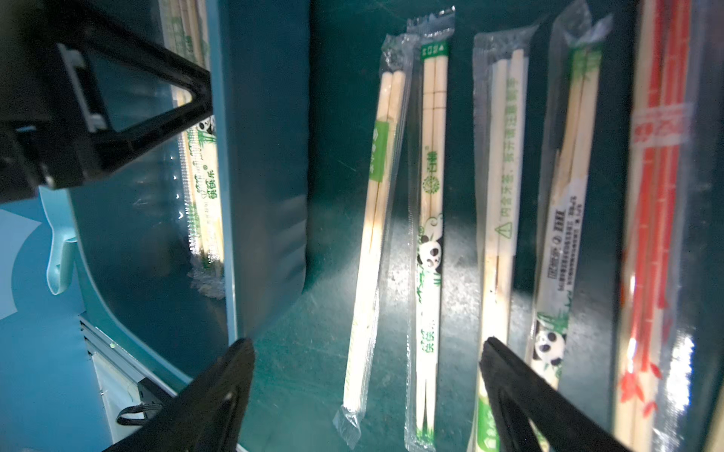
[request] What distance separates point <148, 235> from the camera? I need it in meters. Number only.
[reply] 0.21
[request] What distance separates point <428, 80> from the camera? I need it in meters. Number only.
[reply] 0.11
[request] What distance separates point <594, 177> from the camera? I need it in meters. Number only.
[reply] 0.10
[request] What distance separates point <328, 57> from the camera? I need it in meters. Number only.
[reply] 0.14
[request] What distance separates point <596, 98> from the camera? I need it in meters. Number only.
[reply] 0.09
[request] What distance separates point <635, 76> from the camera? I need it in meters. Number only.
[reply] 0.09
